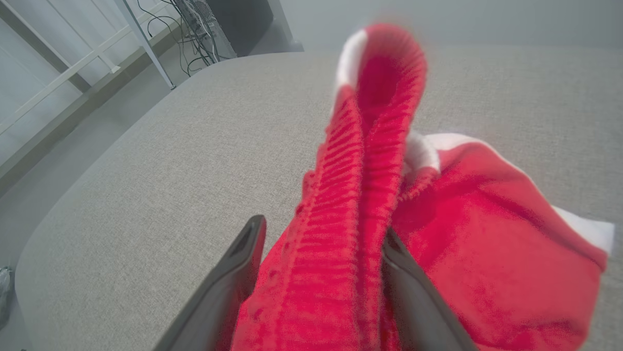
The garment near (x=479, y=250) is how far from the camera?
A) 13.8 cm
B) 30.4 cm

A) 13.8 cm

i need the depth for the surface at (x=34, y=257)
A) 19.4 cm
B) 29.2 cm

B) 29.2 cm

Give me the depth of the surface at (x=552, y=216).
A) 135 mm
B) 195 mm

A) 135 mm

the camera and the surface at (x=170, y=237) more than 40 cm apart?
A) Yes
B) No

B) No

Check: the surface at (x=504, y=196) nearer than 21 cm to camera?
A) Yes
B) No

A) Yes

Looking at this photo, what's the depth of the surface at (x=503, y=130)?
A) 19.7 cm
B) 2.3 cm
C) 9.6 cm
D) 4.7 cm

A) 19.7 cm

